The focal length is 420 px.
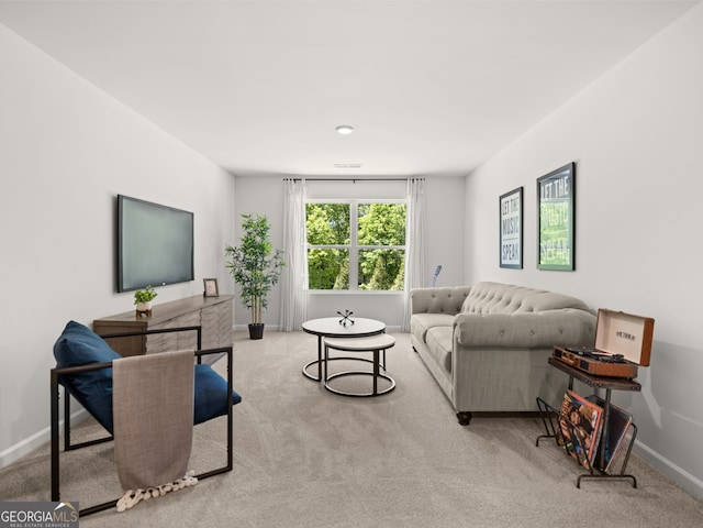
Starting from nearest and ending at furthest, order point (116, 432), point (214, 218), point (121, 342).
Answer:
point (116, 432) < point (121, 342) < point (214, 218)

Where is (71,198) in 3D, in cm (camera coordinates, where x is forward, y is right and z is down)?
(287, -193, -45)

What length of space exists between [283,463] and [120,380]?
996 millimetres

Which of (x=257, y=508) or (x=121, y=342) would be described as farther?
(x=121, y=342)

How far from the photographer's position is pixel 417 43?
250 cm

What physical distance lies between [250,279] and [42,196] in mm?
3338

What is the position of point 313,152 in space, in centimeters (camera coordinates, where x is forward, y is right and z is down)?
(500, -45, -134)

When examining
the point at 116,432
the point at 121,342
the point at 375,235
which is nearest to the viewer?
the point at 116,432

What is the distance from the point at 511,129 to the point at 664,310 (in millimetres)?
2432

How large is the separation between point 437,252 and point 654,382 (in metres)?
4.25

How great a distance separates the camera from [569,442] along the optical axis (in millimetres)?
2398

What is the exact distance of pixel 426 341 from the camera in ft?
12.9

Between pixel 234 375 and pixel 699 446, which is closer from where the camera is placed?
pixel 699 446

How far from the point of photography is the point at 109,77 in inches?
116

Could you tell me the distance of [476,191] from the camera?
5973mm

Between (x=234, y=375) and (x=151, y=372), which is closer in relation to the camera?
(x=151, y=372)

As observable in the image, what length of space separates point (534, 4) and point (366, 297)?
489cm

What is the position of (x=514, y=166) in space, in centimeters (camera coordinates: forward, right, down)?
(452, 177, -105)

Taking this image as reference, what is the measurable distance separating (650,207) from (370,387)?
8.09 ft

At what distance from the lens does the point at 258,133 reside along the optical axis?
14.0 feet

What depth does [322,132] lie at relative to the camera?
4215 mm

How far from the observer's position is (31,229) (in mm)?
2521

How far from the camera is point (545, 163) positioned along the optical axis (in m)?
3.80
